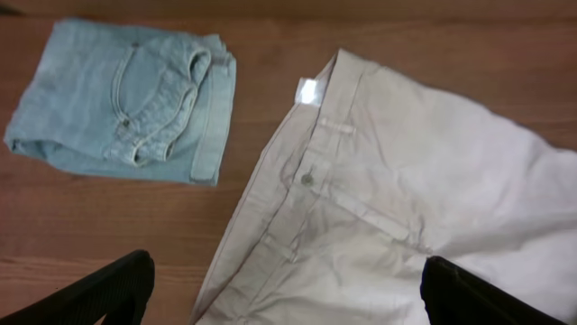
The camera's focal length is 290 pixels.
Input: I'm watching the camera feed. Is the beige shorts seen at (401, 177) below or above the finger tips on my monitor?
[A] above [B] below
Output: [A]
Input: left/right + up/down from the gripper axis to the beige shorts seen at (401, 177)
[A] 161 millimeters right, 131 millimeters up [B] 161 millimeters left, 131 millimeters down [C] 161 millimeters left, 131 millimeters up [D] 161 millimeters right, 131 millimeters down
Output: [D]
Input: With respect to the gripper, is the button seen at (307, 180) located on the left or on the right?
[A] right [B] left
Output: [A]
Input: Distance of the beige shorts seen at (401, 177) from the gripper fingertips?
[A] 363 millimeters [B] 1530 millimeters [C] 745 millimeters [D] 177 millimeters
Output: [A]
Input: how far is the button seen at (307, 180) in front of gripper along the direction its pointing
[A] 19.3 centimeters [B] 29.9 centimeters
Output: [B]
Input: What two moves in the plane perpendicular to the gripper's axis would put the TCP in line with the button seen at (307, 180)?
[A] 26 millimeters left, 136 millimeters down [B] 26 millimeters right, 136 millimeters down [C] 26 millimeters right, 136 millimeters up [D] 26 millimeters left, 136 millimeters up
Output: [B]
